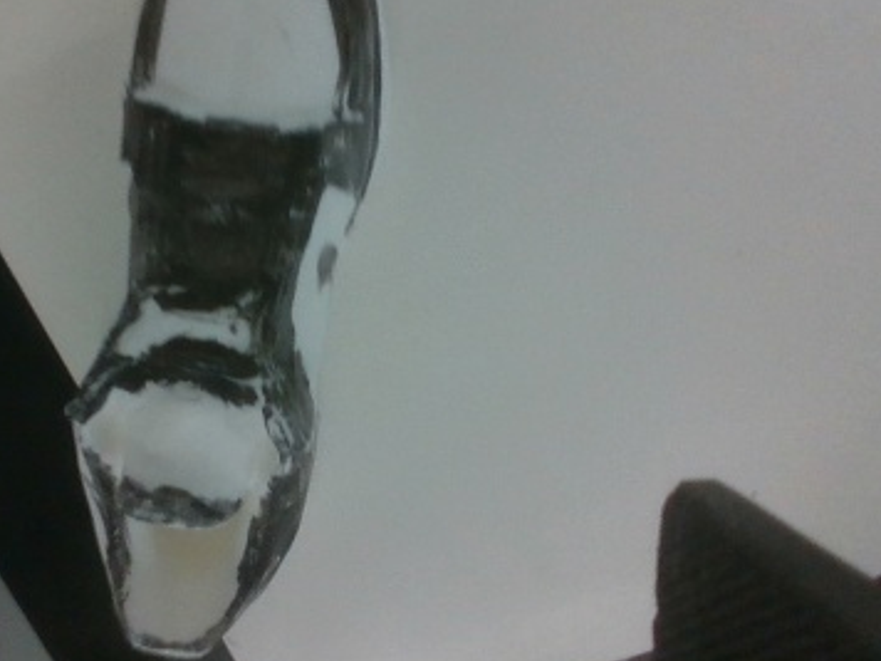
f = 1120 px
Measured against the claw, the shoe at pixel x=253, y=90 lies left.
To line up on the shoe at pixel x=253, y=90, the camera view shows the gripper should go up.
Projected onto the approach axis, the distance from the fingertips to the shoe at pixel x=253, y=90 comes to 0.107 m.
